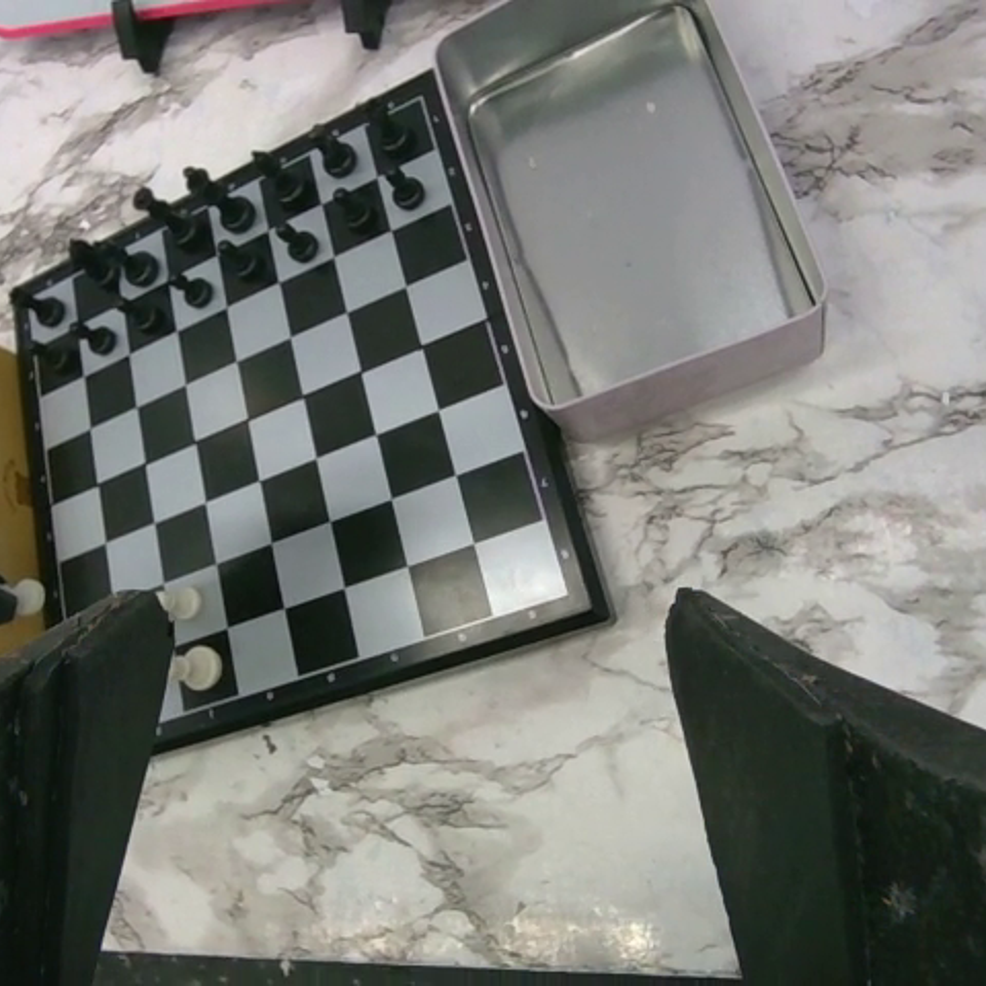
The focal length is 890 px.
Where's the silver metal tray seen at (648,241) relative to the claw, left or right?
I'd say right.
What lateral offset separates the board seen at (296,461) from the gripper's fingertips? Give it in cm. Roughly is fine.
For the board seen at (296,461): 6 cm left.
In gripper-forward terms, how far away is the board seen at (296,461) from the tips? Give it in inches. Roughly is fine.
About 8 in, forward only.
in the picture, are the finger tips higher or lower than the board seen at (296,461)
In the picture, the finger tips appear lower than the board seen at (296,461).
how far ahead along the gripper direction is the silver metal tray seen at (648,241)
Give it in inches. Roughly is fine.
That'd be 10 in.
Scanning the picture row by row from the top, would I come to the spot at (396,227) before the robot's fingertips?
Yes.
